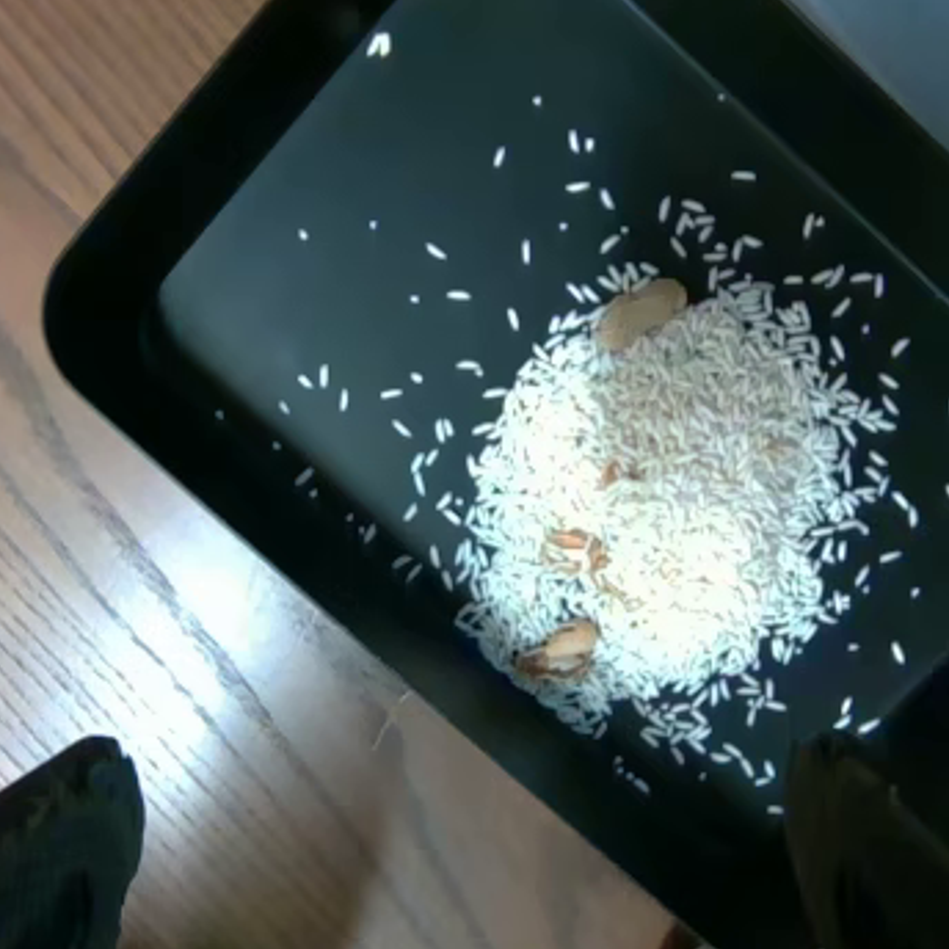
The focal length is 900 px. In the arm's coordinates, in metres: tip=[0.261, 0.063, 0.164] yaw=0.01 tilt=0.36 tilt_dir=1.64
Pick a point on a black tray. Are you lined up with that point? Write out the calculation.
Black tray: pixel (205, 307)
Where the gripper would land: (463, 520)
Error right in the picture: about -0.076 m
Error up in the picture: about 0.062 m
Picture right, in the arm's axes = (cos(yaw), sin(yaw)) = (cos(0.01), sin(0.01)) = (1.000, 0.010)
Picture up, in the arm's axes = (-sin(yaw), cos(yaw)) = (-0.010, 1.000)
Move = error right * picture right + error up * picture up = -0.076 * (1.000, 0.010) + 0.062 * (-0.010, 1.000) = (-0.077, 0.061) m
Target = tip + move = (0.261, 0.063) + (-0.077, 0.061) = (0.184, 0.124) m
Distance to move = sqrt((-0.077)^2 + 0.061^2) = 0.098 m
Lined up (within 0.02 m)? 0.098 >= 0.02, so no
